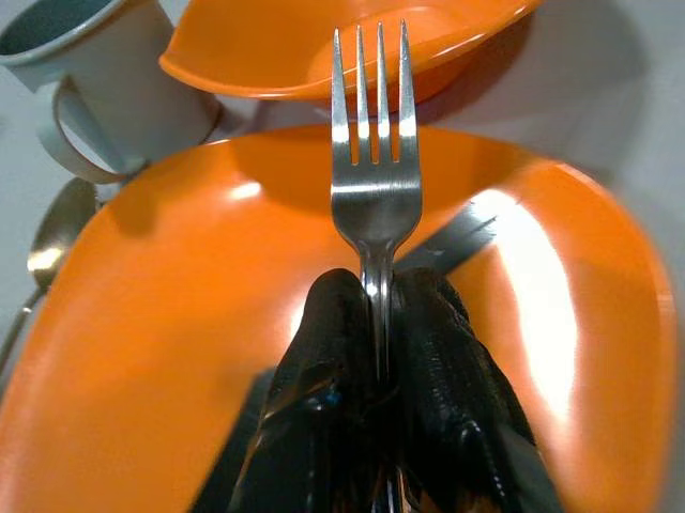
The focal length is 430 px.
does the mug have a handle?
yes, it does
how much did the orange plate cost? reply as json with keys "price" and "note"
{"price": null, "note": "can't tell the price from a photo"}
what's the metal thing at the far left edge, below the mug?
it's a spoon lying on the table.
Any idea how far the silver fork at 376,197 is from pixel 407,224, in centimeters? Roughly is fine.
1 cm
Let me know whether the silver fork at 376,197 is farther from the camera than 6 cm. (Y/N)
Y
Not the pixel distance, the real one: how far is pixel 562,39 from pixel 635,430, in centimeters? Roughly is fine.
18 cm
